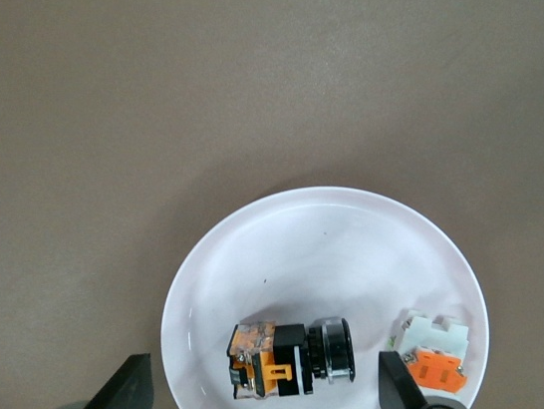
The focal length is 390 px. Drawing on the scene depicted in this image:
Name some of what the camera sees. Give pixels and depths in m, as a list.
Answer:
- pink plate [227, 247]: 0.222 m
- switch [288, 361]: 0.199 m

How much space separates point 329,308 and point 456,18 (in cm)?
17.5

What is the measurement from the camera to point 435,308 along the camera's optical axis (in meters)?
0.217

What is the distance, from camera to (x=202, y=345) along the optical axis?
232mm

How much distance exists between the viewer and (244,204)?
0.738ft

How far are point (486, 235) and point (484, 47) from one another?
0.104 metres

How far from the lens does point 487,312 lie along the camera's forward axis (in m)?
0.223

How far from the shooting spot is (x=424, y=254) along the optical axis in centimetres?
21.3

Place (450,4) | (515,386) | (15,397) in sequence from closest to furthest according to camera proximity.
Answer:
(450,4) → (515,386) → (15,397)

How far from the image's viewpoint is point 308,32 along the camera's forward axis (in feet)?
0.686

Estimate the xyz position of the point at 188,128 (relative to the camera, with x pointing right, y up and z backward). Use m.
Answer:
(-0.047, 0.043, -0.221)

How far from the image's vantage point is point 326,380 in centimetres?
23.2

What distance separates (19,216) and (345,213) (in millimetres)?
192

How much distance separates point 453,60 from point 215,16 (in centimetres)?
13.0

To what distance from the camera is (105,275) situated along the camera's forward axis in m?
0.236

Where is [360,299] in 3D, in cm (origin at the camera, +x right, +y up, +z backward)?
(5.2, -5.7, -22.5)

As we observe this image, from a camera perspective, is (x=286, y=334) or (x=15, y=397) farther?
(x=15, y=397)

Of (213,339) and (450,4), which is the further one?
(213,339)
